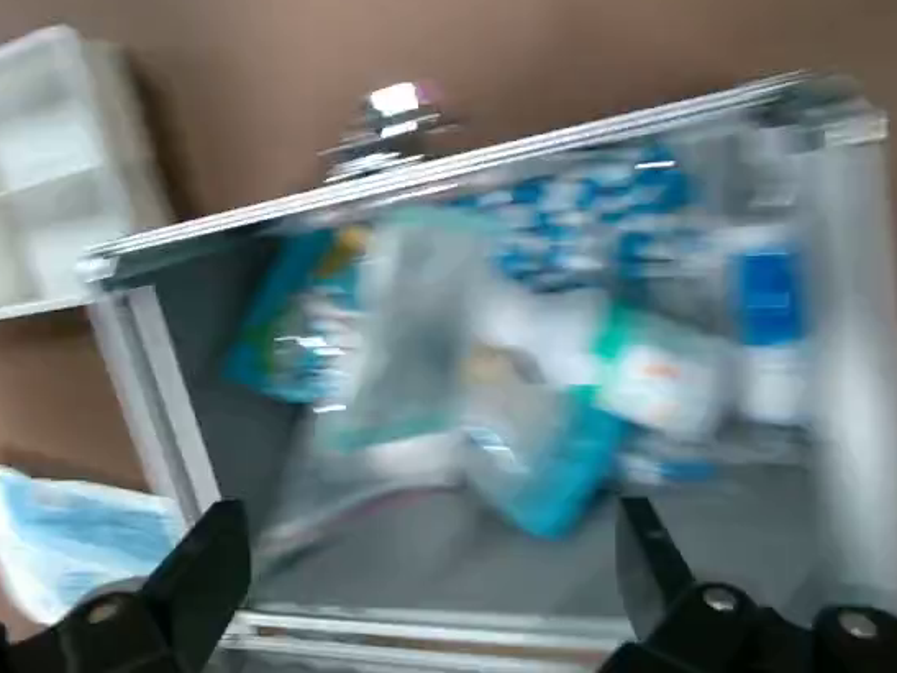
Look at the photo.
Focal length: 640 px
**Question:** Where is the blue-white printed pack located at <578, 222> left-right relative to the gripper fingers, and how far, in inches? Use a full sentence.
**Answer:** The lateral move that lines the hand up with the blue-white printed pack located at <578, 222> is 2.1 in to the right.

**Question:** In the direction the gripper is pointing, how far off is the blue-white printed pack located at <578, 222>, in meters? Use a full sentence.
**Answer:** Along the tool axis, the blue-white printed pack located at <578, 222> sits beyond the tool tip by 0.121 m.

